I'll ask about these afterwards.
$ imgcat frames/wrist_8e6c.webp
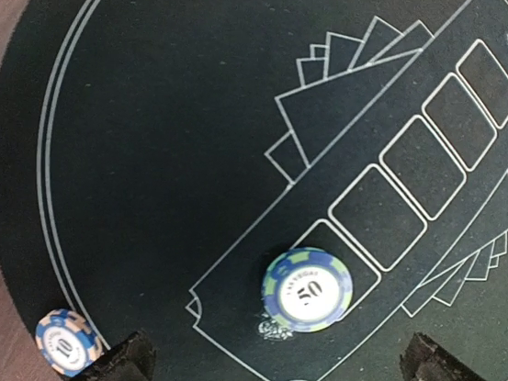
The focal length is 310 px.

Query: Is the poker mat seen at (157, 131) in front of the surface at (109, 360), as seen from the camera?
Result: no
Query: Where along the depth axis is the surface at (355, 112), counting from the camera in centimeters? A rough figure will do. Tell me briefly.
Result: About 13 centimeters.
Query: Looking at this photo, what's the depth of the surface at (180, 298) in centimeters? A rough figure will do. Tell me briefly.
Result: Close to 14 centimeters.
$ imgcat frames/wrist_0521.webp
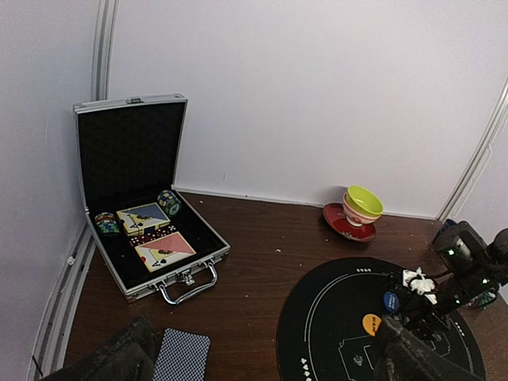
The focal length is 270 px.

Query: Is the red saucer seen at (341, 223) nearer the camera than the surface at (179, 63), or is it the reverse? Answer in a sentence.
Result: The surface at (179, 63) is the nearer one.
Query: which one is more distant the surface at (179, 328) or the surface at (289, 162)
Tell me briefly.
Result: The surface at (289, 162).
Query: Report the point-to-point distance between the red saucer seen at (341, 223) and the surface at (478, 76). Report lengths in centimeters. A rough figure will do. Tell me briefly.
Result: Somewhere around 67 centimeters.
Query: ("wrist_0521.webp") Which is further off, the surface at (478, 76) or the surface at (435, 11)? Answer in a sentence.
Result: It's the surface at (478, 76).
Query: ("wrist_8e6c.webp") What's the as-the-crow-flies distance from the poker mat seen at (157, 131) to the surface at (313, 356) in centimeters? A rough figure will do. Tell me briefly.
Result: Roughly 14 centimeters in a straight line.
